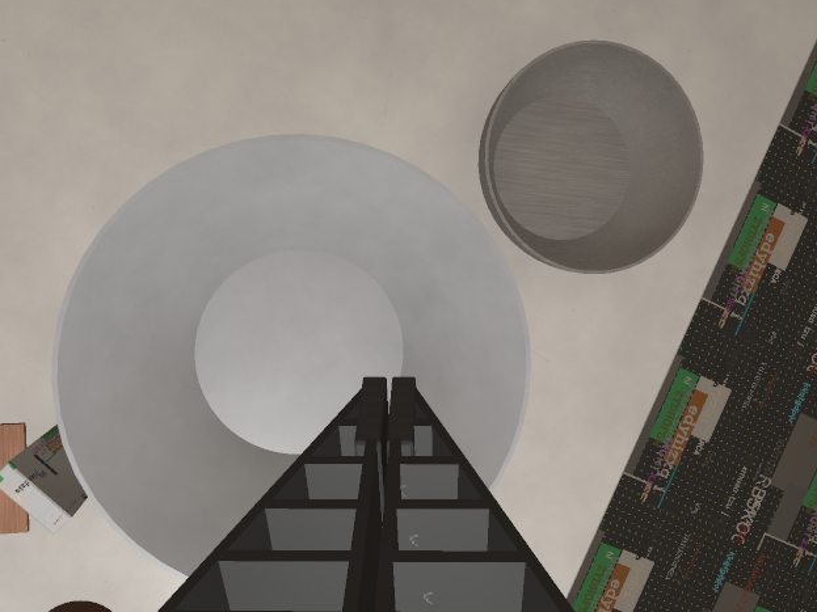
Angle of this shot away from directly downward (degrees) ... 10 degrees
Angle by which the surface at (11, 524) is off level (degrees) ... 0 degrees
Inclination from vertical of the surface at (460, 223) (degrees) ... 36 degrees
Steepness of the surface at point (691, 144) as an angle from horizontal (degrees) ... 87 degrees
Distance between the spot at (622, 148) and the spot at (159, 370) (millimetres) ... 324 mm
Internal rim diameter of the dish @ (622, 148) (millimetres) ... 132 mm
